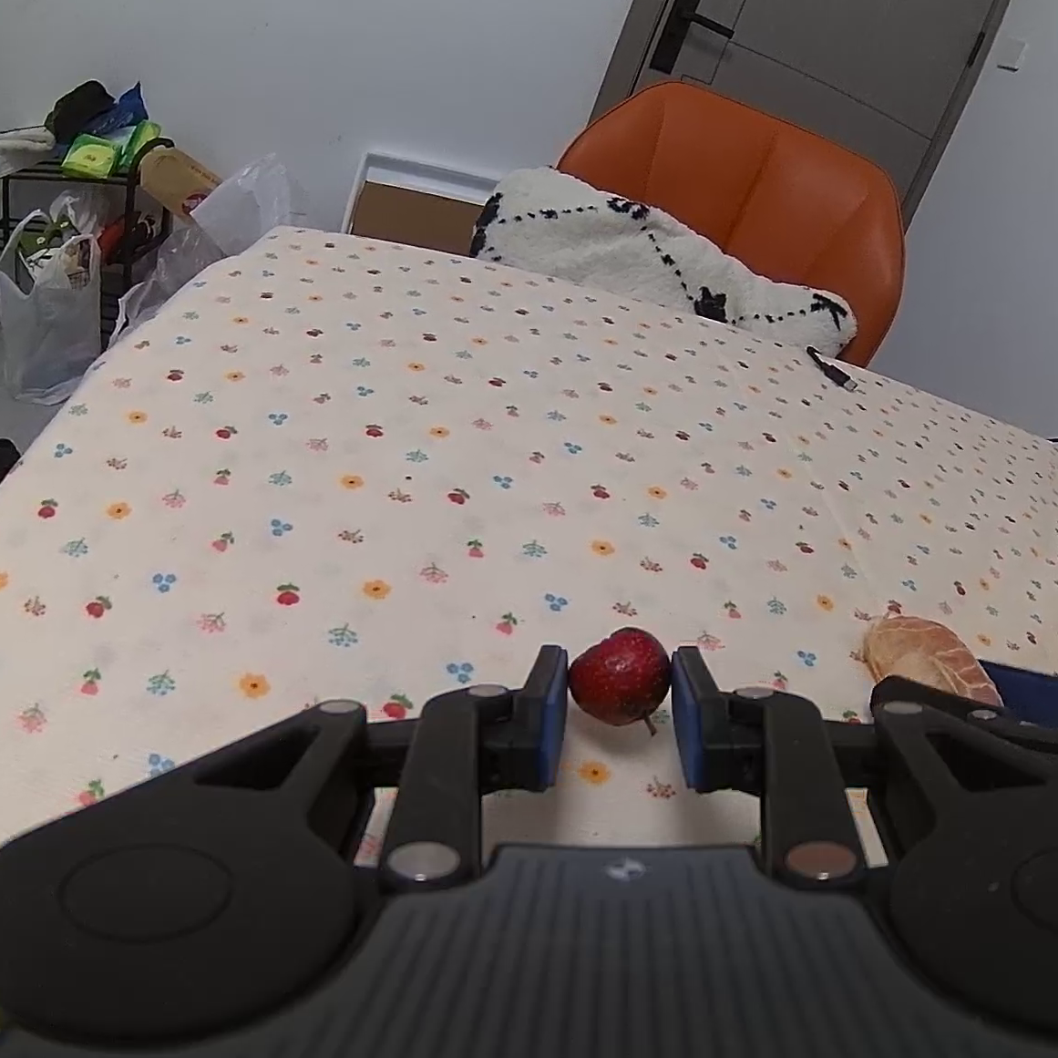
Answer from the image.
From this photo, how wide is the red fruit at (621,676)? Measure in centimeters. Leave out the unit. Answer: 2.3
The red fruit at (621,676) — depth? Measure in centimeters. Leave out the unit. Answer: 14.9
